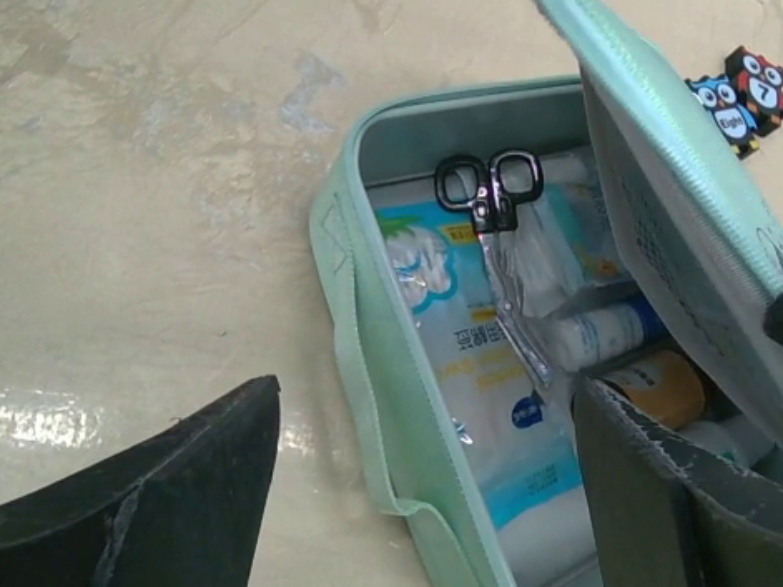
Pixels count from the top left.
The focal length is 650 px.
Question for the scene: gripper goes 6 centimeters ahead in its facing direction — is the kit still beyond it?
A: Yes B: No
A
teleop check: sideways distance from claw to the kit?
Right 1.6 centimeters.
